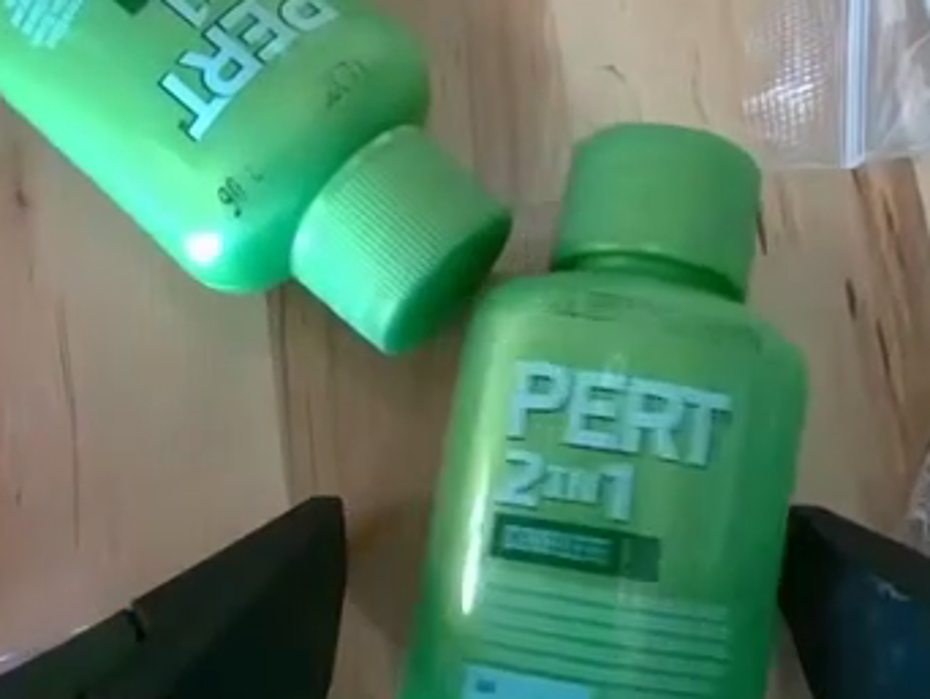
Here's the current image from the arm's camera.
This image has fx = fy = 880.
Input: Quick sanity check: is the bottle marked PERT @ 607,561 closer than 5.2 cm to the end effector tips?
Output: yes
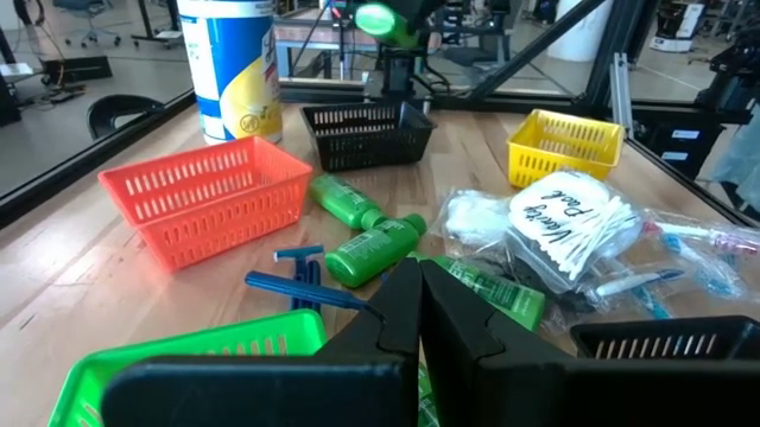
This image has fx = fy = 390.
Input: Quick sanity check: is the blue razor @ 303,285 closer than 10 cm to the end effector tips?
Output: no
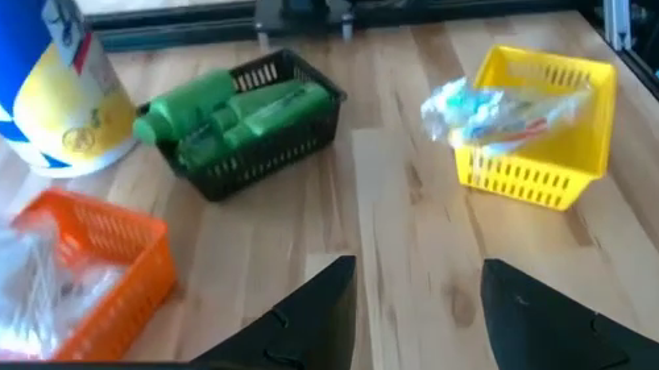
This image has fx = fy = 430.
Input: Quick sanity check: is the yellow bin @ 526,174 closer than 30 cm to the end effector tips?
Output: yes
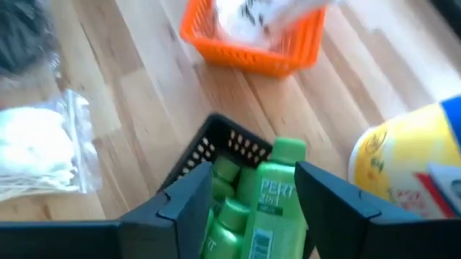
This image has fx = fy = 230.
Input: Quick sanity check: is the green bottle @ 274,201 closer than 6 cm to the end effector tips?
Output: yes
